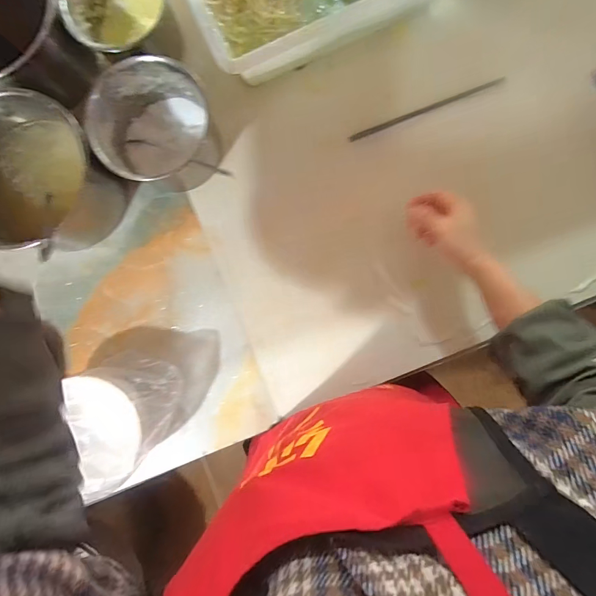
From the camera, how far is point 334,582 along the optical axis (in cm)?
20.3

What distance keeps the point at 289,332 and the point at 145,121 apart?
399 mm

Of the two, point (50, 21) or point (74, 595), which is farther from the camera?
point (50, 21)

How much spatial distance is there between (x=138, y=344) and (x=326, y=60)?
0.535 metres

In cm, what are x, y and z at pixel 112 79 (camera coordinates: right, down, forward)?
(-24.9, -29.5, 50.4)

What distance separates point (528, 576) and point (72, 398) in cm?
54.1

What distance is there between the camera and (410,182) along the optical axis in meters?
0.565

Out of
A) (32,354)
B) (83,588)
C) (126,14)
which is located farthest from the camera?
(126,14)

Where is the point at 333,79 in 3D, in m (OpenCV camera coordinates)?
(0.057, -0.351, 0.588)

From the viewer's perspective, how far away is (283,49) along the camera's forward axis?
1.619ft

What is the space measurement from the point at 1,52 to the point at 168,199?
0.458 metres

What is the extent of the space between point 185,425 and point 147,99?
496 millimetres

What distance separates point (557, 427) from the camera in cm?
23.2

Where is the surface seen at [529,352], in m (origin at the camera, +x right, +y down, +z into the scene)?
(0.249, 0.057, 0.401)

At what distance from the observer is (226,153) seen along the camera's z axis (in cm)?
59.4

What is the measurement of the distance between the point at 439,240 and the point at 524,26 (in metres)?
0.393

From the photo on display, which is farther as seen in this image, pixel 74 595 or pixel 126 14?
pixel 126 14

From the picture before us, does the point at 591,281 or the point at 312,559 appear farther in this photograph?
the point at 591,281

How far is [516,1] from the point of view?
0.561 m

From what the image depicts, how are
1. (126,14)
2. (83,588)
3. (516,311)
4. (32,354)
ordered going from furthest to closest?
(126,14)
(516,311)
(32,354)
(83,588)

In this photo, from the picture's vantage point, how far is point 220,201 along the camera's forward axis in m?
0.577

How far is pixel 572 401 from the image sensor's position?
14.19 inches

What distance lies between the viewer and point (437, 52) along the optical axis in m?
0.577
